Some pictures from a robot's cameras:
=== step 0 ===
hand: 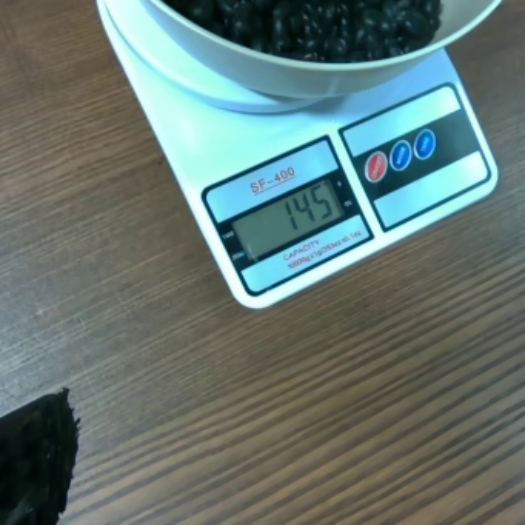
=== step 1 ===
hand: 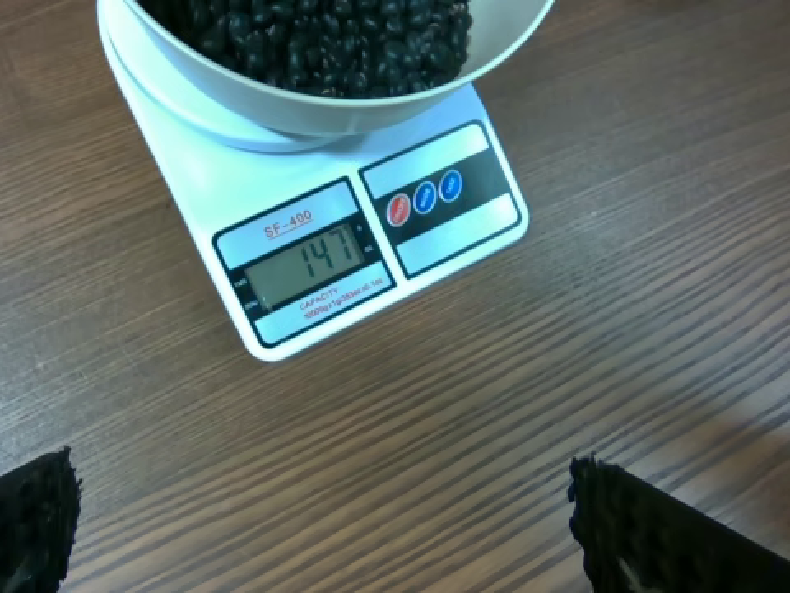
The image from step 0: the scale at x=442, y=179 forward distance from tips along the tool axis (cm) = 17.5
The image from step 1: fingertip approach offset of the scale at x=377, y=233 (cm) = 16.4
